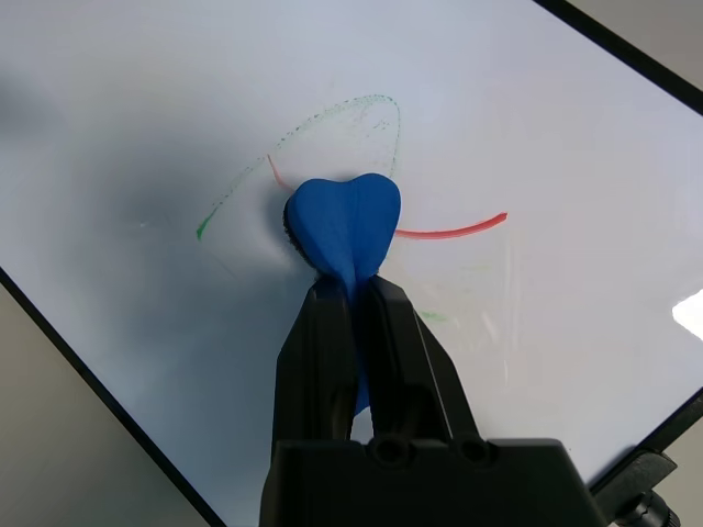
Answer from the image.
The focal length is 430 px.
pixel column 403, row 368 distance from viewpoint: 9 centimeters
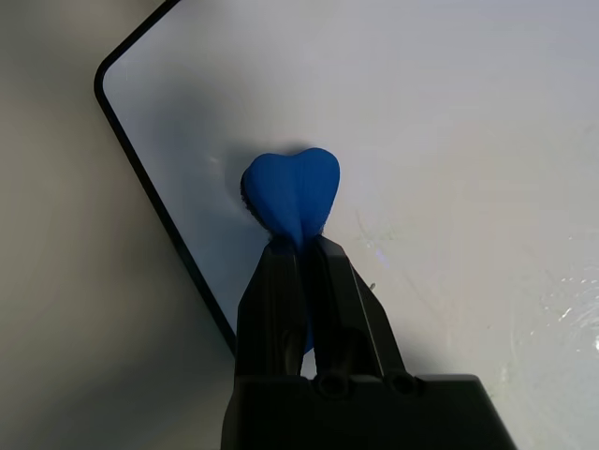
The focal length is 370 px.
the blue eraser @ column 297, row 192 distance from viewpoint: 13 centimeters
